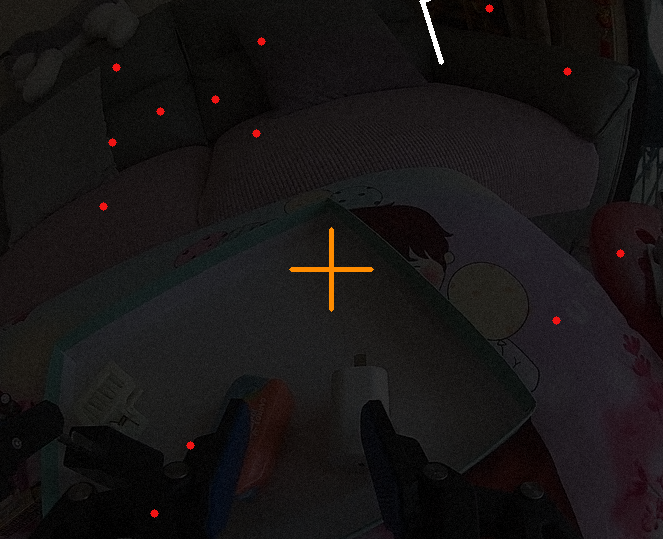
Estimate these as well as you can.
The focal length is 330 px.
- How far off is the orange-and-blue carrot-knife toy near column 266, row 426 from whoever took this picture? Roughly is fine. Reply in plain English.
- The depth of the orange-and-blue carrot-knife toy near column 266, row 426 is 153 mm.
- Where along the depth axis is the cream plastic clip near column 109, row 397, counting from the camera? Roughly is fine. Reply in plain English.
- The estimated depth of the cream plastic clip near column 109, row 397 from the camera is 175 mm.
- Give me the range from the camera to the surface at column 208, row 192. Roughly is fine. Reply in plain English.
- The camera sees the surface at column 208, row 192 at a depth of 519 mm.
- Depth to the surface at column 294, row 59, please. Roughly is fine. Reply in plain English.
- Relative to the camera, the surface at column 294, row 59 sits at a depth of 677 mm.
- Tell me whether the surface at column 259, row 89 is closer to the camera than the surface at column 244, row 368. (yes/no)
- no
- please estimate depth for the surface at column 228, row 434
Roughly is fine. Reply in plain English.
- The camera sees the surface at column 228, row 434 at a depth of 88 mm.
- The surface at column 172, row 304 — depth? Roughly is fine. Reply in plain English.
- The distance between the lens and the surface at column 172, row 304 is 265 mm.
